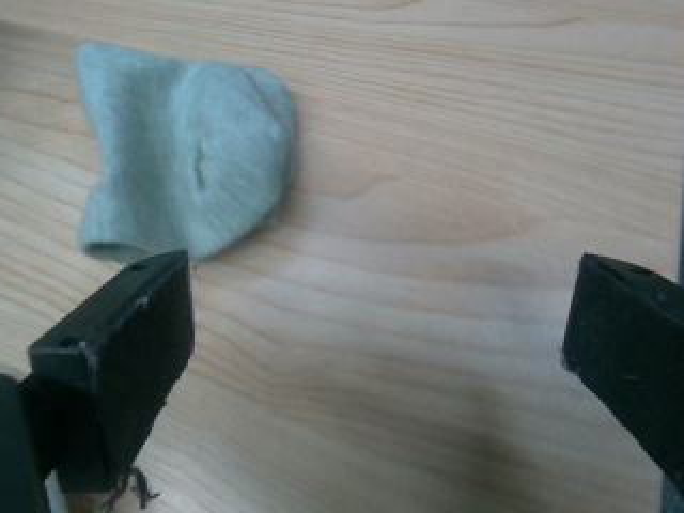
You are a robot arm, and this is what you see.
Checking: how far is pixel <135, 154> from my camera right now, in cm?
16 centimeters
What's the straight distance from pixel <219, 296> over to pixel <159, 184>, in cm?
4 centimeters
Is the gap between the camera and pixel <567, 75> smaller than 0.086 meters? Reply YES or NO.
NO
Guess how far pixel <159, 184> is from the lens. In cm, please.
16 centimeters
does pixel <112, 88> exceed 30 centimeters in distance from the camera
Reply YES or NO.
NO
